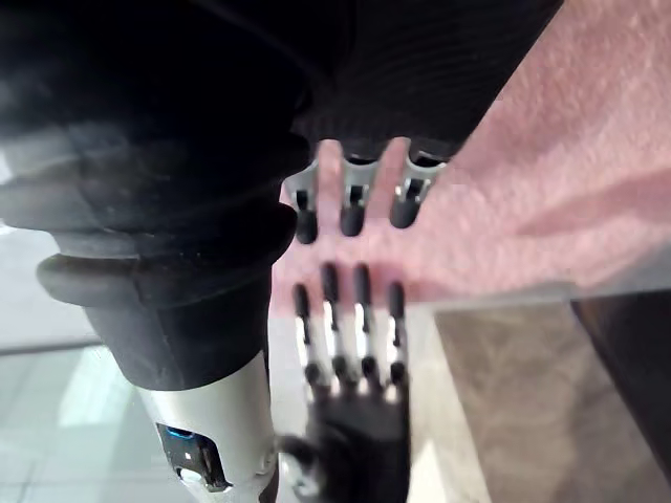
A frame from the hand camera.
Prompt: what depth is pixel (139, 379) at
Response: The depth is 8.2 cm.

Prompt: what depth is pixel (396, 83) at
Response: The depth is 6.6 cm.

Prompt: what depth is pixel (462, 103) at
Response: The depth is 7.2 cm.

Prompt: what depth is pixel (406, 56) at
Response: The depth is 6.0 cm.

Prompt: what depth is pixel (380, 94) at
Response: The depth is 6.8 cm.

Prompt: what depth is pixel (215, 402) at
Response: The depth is 9.4 cm.

Prompt: Estimate depth: pixel (481, 60).
Response: Looks like 6.2 cm.

Prompt: Let me check the distance from pixel (406, 56) to pixel (396, 83).
Response: Looks like 0.6 cm.

